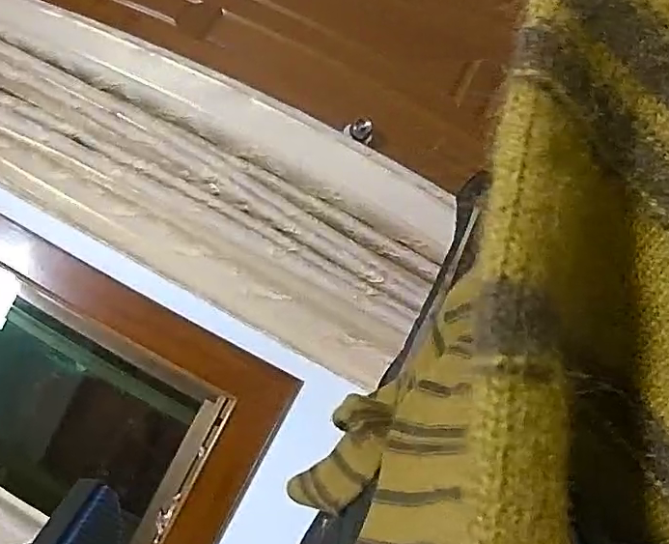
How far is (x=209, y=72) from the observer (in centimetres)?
130.2

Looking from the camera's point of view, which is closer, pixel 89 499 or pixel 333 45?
pixel 89 499

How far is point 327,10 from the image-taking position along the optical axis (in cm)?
153.9

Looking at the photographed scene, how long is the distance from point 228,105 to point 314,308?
48.9 cm

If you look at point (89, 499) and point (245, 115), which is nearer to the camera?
point (89, 499)

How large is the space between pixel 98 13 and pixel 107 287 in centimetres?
77.1

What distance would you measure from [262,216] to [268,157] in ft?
0.429

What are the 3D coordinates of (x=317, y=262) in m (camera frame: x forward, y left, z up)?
(1.274, 0.037, 0.020)

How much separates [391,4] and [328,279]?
33.34 inches

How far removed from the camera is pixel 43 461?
1.311 metres

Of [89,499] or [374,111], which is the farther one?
[374,111]

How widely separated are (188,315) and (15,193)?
52.8 cm

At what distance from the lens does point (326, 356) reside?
1285 mm

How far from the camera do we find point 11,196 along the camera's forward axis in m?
1.333

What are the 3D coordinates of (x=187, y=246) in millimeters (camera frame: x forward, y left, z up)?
(1312, 327, 58)

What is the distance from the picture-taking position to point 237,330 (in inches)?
53.42

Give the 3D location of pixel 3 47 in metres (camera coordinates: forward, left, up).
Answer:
(1.268, 0.825, 0.582)

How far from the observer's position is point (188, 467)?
1324 millimetres

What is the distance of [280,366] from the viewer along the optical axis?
4.451ft

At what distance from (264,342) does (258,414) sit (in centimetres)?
16.5

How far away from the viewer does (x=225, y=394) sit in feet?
4.388
